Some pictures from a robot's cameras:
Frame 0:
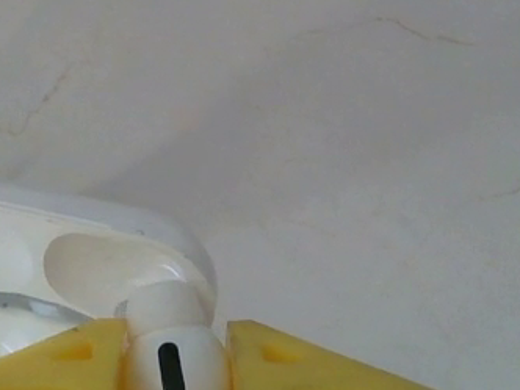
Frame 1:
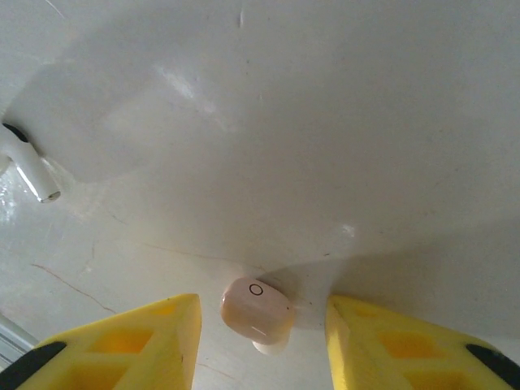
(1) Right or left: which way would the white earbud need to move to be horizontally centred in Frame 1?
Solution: right
